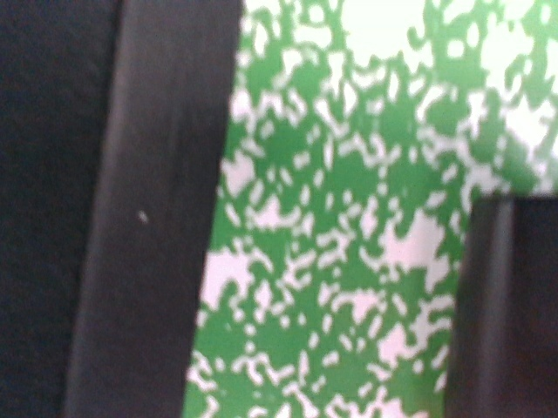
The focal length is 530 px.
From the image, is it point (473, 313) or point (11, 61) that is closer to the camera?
point (473, 313)

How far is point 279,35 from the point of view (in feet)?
0.260

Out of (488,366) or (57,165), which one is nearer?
(488,366)

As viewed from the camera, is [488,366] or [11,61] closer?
[488,366]

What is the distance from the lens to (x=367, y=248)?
79mm

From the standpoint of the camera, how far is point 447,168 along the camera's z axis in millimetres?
79

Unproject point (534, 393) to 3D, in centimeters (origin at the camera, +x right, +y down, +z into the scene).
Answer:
(3.0, 2.2, 6.4)

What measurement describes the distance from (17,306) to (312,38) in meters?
0.065

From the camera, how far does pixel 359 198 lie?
79mm

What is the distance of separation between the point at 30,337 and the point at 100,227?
2.6 cm

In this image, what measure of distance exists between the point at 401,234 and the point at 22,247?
62 mm

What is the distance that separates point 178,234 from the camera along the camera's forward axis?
0.261ft

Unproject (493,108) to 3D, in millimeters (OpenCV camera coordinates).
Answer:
(32, -15, 79)

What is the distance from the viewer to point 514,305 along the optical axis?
0.065m

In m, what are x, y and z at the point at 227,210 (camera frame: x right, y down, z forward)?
(-0.008, 0.000, 0.079)

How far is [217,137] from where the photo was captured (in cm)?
7.9

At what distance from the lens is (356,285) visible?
0.261ft

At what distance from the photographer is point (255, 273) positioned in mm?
79

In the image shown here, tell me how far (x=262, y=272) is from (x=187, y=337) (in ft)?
0.049

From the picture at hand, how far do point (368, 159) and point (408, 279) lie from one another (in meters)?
0.019
